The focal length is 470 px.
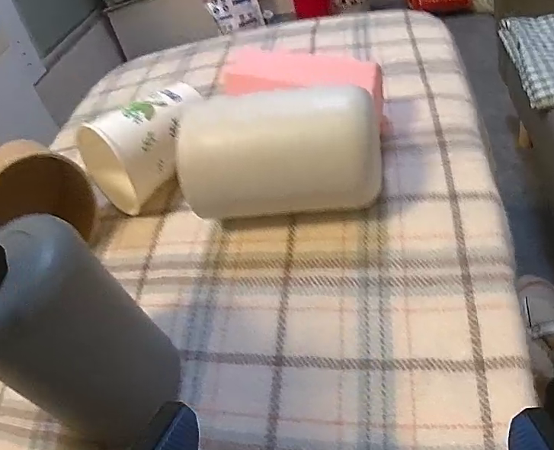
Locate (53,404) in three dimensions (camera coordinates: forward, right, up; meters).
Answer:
(0.174, -0.098, -0.071)

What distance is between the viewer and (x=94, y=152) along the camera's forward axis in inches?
11.94

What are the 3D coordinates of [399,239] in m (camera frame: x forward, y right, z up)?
(0.249, 0.066, -0.007)

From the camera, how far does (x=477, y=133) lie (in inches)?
11.55

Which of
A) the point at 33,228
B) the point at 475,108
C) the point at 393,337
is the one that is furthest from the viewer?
the point at 475,108

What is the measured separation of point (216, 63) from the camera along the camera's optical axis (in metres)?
0.46

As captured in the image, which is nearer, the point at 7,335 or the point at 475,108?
the point at 7,335

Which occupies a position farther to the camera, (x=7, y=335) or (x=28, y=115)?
(x=28, y=115)

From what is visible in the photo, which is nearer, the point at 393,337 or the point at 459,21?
the point at 393,337

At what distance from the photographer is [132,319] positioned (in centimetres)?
19.6

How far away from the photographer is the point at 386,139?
1.007ft

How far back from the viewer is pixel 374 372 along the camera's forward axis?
0.657ft

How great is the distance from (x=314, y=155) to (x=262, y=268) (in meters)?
0.07

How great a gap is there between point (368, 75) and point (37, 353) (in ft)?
0.77

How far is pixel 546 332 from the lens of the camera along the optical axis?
1.787 ft

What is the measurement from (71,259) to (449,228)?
0.618 ft

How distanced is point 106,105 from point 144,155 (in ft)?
0.72

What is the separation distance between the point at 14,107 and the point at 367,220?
1.51 m

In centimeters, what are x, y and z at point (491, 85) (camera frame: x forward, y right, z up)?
(120.7, 59.3, 41.8)

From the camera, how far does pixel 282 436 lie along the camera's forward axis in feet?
0.63

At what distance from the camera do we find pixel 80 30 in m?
1.76

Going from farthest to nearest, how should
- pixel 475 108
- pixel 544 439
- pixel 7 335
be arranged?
pixel 475 108 > pixel 7 335 > pixel 544 439

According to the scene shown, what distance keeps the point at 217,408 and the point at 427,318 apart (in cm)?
11.0
